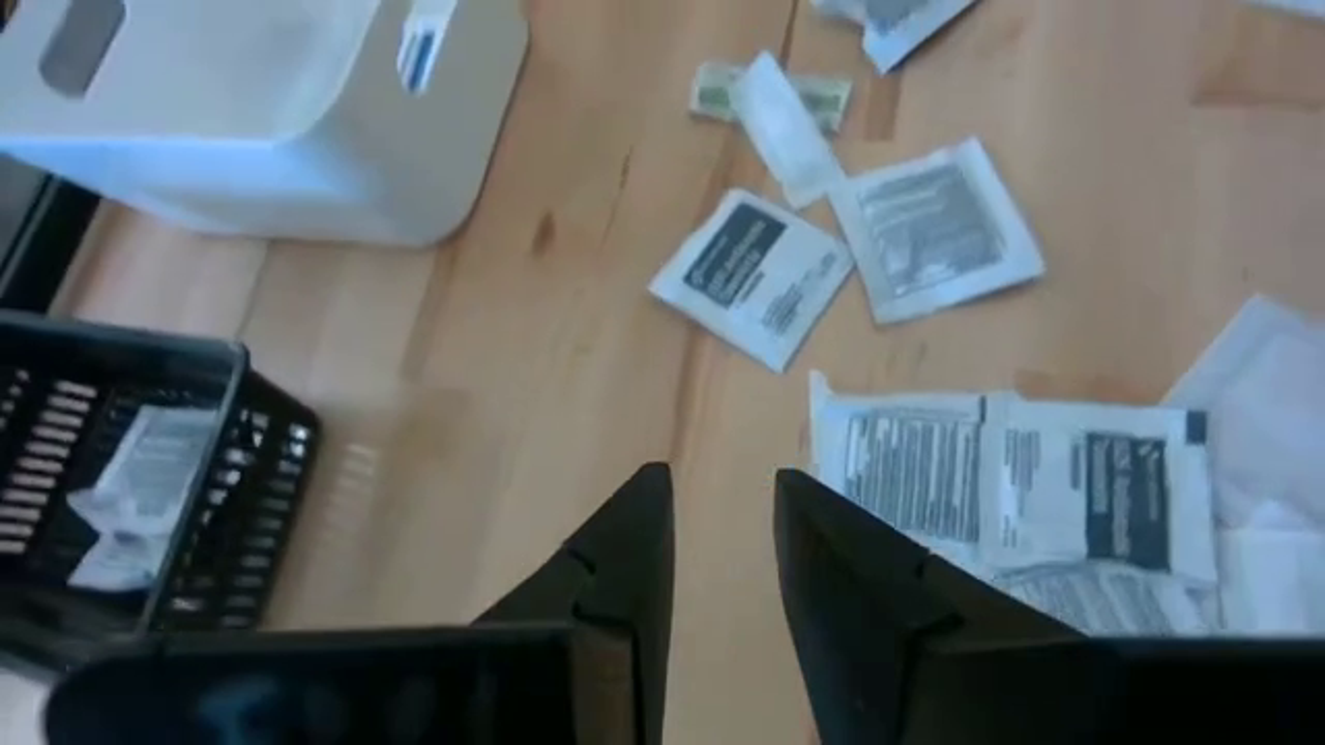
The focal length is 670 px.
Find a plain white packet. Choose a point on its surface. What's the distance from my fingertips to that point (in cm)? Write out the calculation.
Where the fingertips would meet: at (730, 495), depth ≈ 11.0 cm
Plain white packet: at (793, 147), depth ≈ 24.2 cm
Ahead = object depth - fingertip depth = 24.2 - 11.0 = 13.2 cm
Right of the fingertips ≈ 3.5 cm
Down from the fingertips ≈ -10.2 cm
Distance = √(ahead² + right² + down²) = √(13.2² + 3.5² + (-10.2)²) = 17.0 cm
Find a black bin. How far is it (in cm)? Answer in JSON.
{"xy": [85, 371], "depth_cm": 28.9}
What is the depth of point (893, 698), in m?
0.063
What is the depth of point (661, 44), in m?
0.278
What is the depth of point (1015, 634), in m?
0.058
